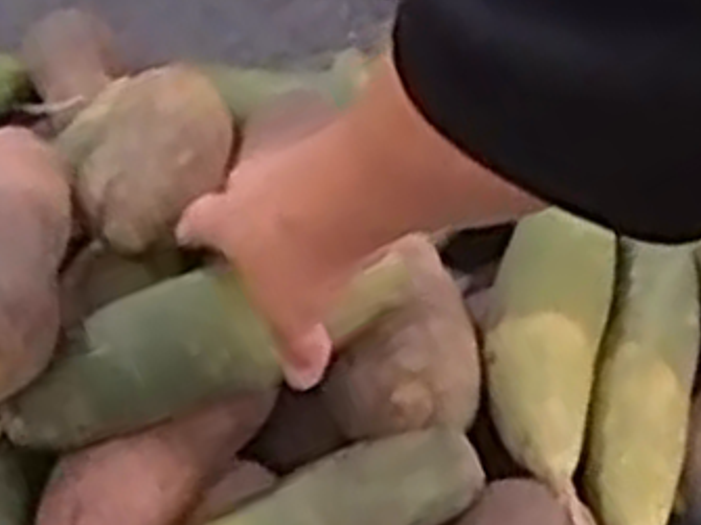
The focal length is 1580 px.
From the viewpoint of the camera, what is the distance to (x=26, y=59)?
112.2 centimetres

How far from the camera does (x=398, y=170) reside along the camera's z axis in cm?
46.4

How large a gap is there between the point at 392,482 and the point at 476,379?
0.245 feet

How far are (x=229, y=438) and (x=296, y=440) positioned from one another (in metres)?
0.06

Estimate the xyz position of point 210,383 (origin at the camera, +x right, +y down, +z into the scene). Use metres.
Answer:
(-0.064, 0.055, 0.717)

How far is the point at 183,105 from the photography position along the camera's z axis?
799 mm

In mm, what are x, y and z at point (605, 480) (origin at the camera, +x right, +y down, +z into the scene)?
(123, 105, 757)

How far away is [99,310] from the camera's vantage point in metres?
0.73

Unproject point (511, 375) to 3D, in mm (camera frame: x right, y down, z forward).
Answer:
(78, 55, 762)

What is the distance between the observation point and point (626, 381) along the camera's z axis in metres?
0.78

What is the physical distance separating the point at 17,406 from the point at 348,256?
0.642 ft

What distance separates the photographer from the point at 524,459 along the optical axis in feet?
2.44

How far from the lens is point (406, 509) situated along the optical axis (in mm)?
713

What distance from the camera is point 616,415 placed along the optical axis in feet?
2.54

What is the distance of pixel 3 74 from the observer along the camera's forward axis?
1.11 metres
